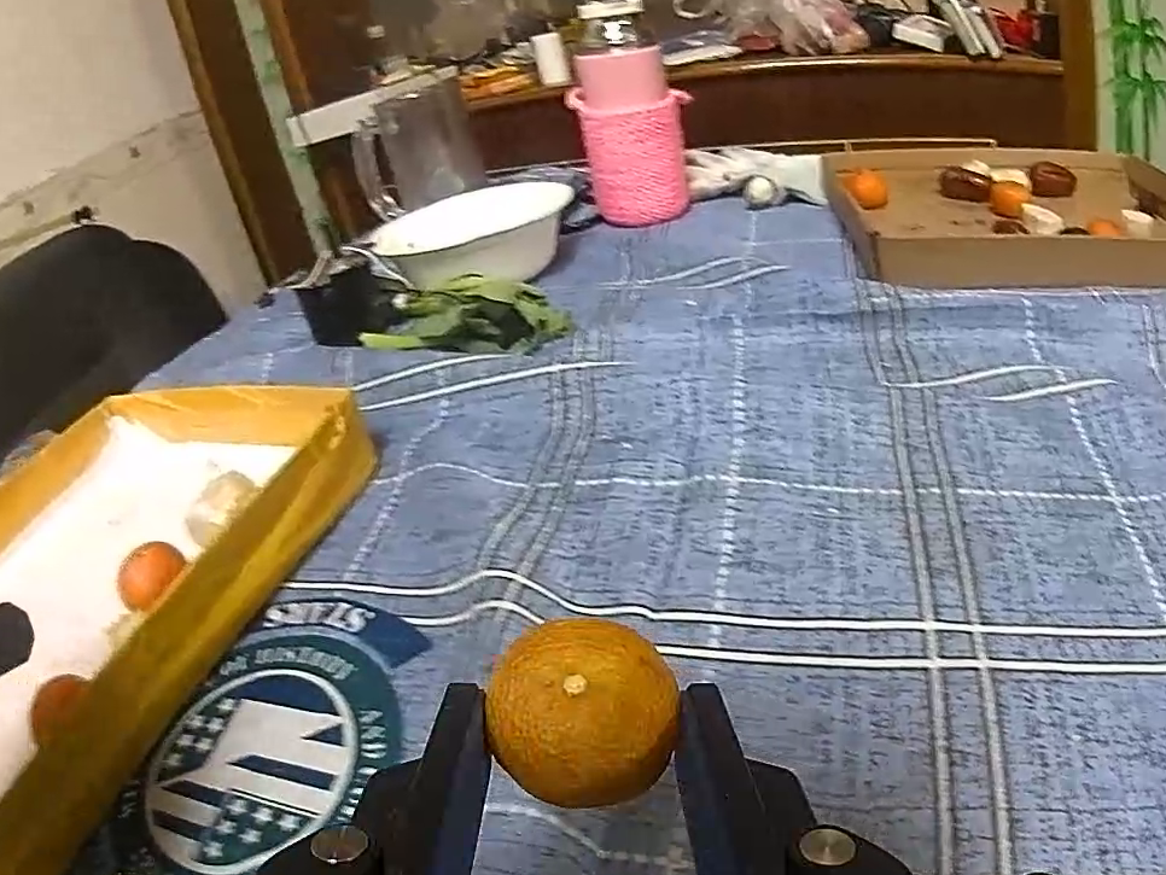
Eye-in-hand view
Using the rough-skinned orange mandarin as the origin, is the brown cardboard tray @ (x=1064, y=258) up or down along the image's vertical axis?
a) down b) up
b
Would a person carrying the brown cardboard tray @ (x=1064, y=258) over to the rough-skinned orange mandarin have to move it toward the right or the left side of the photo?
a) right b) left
b
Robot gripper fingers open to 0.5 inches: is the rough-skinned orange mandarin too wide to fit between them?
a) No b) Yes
b
